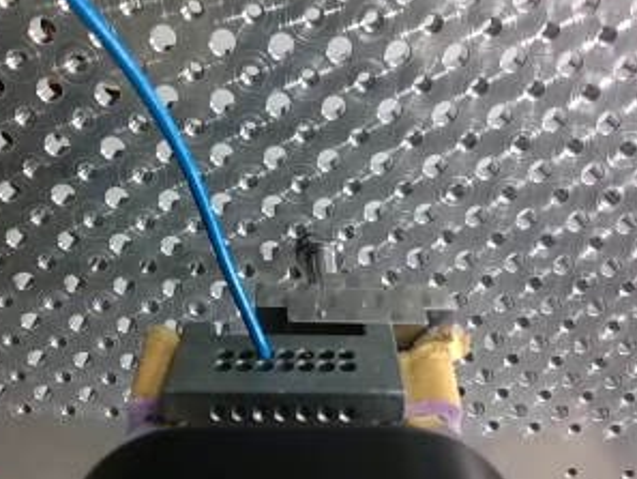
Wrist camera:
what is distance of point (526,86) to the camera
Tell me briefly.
I'd say 23.5 cm.
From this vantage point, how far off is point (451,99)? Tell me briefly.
Roughly 23.5 cm.
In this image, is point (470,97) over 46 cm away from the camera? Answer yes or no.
no
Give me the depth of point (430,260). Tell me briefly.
Approximately 26.7 cm.
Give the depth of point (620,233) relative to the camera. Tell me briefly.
Approximately 26.6 cm.
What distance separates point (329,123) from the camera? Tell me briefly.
Around 23.7 cm.
